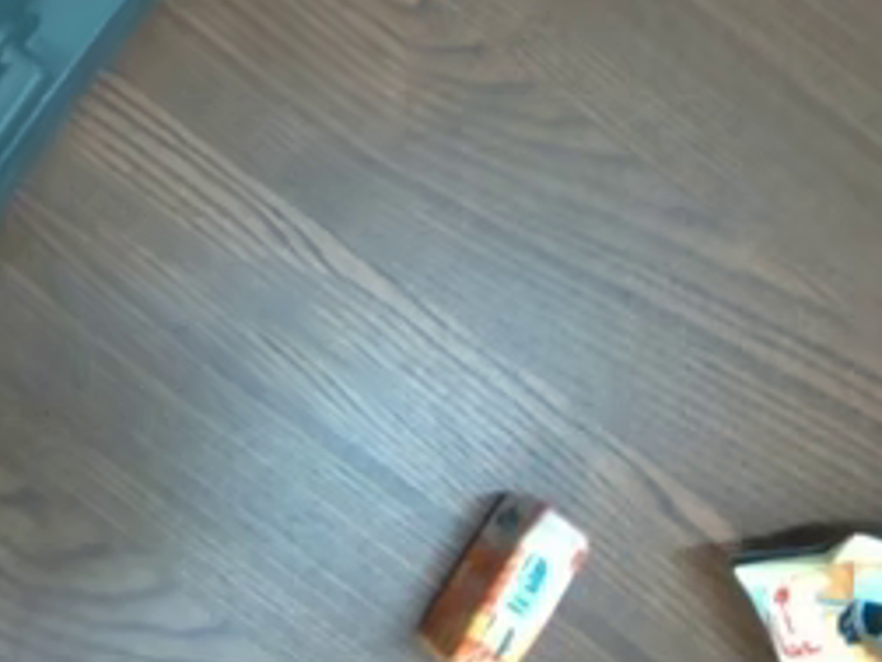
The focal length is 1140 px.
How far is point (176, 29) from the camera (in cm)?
52.4
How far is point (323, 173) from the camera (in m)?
0.528
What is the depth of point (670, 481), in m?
0.539
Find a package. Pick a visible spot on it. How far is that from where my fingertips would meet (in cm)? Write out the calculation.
Where the fingertips would meet: pixel (401, 571), depth: about 9.5 cm
Package: pixel (519, 565), depth: about 47.9 cm
Forward = object depth - fingertip depth = 47.9 - 9.5 = 38.4 cm
Right of the fingertips: about 4.6 cm
Down from the fingertips: about 13.4 cm
Straight-line distance = sqrt(forward^2 + right^2 + down^2) = sqrt(38.4^2 + 4.6^2 + 13.4^2) = 40.9 cm
